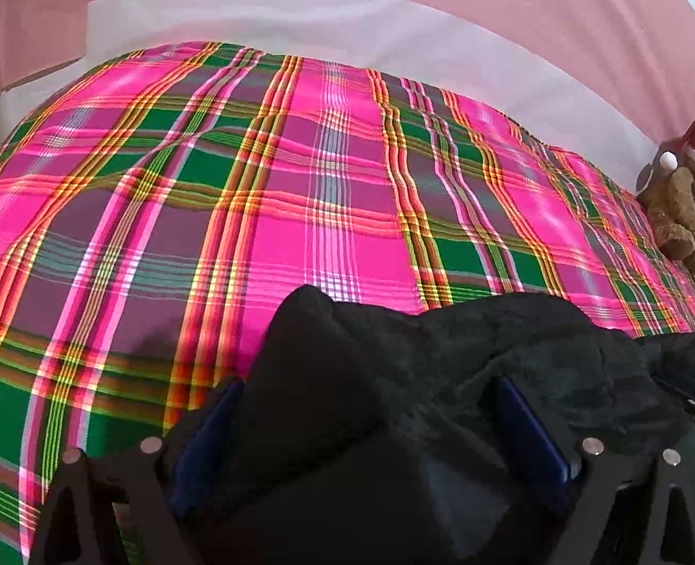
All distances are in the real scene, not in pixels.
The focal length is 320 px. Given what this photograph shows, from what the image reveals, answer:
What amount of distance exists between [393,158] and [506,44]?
0.414 m

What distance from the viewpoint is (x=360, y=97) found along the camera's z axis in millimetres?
364

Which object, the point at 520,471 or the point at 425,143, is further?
the point at 425,143

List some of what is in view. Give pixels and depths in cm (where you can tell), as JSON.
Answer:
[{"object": "brown teddy bear", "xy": [687, 200]}, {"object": "pink-and-green plaid bedspread", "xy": [321, 189], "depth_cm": 23.7}, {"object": "bed", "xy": [321, 221], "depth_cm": 21.7}]

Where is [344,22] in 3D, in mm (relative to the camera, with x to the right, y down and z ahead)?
(-13, -434, 411)

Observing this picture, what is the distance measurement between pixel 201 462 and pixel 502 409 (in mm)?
98

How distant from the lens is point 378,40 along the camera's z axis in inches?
17.17

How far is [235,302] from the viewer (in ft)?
0.520

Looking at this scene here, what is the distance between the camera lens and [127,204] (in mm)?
170

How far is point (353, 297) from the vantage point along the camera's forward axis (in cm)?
18.2

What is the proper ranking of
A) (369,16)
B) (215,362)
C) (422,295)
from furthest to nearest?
(369,16), (422,295), (215,362)

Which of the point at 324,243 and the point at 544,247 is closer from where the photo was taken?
the point at 324,243

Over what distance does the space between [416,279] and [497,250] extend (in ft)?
0.314

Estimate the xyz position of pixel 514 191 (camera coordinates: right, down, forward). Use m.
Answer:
(0.202, -0.112, 0.347)

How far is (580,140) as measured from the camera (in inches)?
21.71

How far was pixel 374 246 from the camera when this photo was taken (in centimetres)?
21.6

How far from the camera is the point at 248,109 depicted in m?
0.276

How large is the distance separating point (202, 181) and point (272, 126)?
0.101 metres
